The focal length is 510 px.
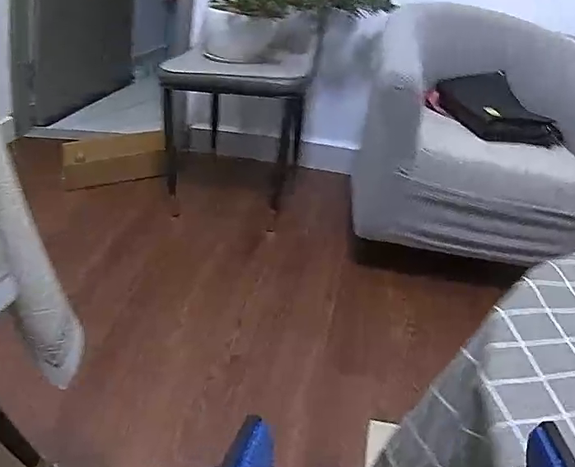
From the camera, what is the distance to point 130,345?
1013 millimetres

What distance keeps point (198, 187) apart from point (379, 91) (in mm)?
790

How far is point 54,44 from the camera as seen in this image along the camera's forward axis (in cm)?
209.0

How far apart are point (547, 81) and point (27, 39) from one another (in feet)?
6.789

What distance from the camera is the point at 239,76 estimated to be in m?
1.260

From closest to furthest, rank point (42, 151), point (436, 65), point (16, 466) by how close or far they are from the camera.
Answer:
point (16, 466) → point (436, 65) → point (42, 151)

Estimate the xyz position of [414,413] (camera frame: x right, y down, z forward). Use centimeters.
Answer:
(10.2, 14.8, 39.0)

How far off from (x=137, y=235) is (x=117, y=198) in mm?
249

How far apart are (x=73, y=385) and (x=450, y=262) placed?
1.007 meters

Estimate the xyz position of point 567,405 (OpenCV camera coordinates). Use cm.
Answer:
(16.8, 10.4, 26.1)

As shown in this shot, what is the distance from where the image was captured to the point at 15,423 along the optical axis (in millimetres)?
813

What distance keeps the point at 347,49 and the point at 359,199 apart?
676 millimetres

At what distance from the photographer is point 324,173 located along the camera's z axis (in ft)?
5.880

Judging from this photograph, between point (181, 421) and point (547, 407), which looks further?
point (181, 421)

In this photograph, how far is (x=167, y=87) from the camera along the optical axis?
4.307ft

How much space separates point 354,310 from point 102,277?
627 millimetres

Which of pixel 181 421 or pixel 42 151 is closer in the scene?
pixel 181 421

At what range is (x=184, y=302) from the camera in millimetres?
1142

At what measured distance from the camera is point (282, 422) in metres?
0.867

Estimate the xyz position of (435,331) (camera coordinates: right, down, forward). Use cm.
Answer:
(33.3, 22.1, 109.8)

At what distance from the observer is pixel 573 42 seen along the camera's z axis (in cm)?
133.2

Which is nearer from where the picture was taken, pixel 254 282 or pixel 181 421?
pixel 181 421

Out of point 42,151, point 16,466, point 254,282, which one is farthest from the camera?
point 42,151
